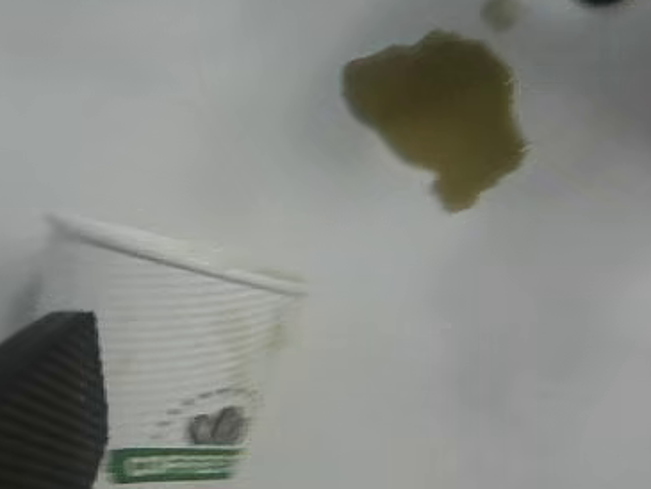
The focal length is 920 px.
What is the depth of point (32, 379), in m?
0.10
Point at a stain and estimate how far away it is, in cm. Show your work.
Position in the image: (436, 99)
Endpoints: (389, 48), (509, 170)
Size in pixels = sqrt((509 - 389)^2 + (170 - 48)^2) = 171 px
True size: about 6.9 cm
Distance = focal length * true size / size in pixels = 920 * 6.9 / 171 = 37.1 cm
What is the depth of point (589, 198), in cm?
37.8
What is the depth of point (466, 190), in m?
0.37
